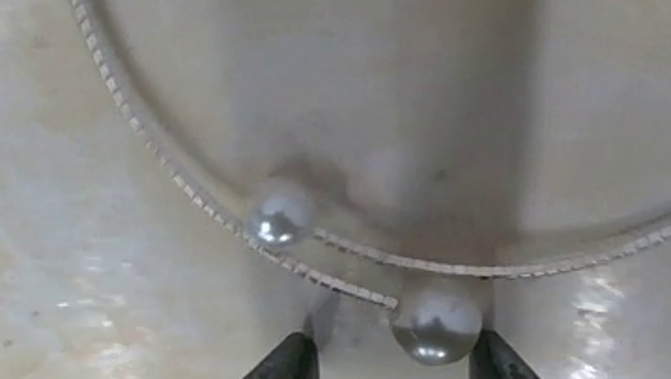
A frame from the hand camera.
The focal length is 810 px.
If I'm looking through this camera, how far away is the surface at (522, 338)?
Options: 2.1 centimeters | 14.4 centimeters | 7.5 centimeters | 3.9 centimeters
14.4 centimeters
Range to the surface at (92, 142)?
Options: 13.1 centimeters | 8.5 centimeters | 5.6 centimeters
13.1 centimeters
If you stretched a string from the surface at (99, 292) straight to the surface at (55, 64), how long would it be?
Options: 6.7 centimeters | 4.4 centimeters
4.4 centimeters
